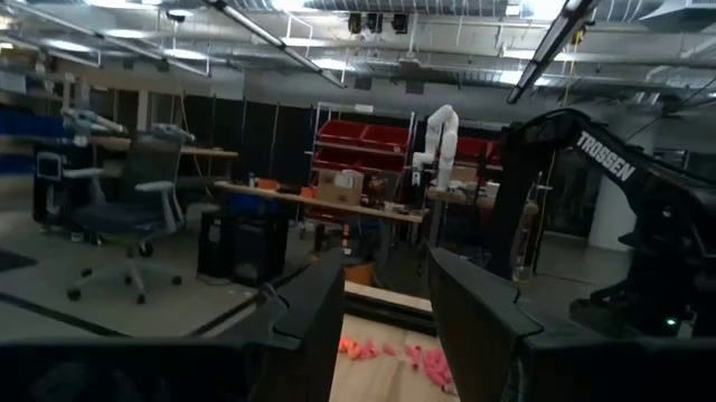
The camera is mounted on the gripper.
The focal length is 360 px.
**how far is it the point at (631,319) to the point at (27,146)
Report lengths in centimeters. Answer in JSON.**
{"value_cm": 551.8}

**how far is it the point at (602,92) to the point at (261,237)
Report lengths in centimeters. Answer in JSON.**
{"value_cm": 419.7}

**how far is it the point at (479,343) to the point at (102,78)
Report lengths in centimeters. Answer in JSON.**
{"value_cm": 662.2}

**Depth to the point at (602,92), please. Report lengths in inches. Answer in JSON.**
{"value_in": 166.6}

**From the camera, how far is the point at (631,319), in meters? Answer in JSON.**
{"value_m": 0.429}

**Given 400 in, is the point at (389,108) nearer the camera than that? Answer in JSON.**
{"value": true}

